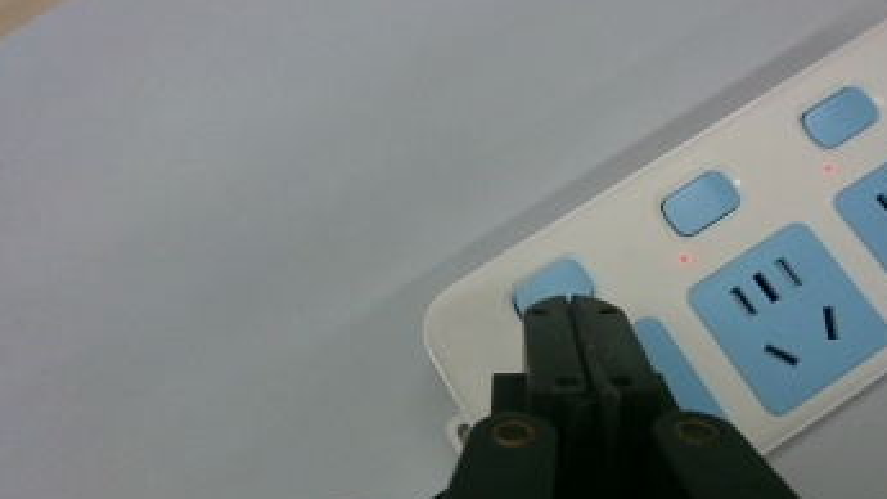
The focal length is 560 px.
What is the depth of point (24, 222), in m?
0.181
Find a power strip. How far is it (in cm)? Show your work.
Position in the image: (811, 240)
Edge pixels: (694, 136), (853, 395)
Apparent size = sqrt((853 - 694)^2 + (395 - 136)^2) = 304 px
Real size: about 7.1 cm
Distance = focal length * real size / apparent size = 560 * 7.1 / 304 = 13.1 cm
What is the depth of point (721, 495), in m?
0.060
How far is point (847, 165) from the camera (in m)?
0.135
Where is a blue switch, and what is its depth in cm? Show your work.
Position in the image: (844, 114)
Edge pixels: (809, 136), (871, 98)
Apparent size = sqrt((871 - 809)^2 + (136 - 98)^2) = 73 px
Real size: about 1.9 cm
Distance = focal length * real size / apparent size = 560 * 1.9 / 73 = 14.6 cm
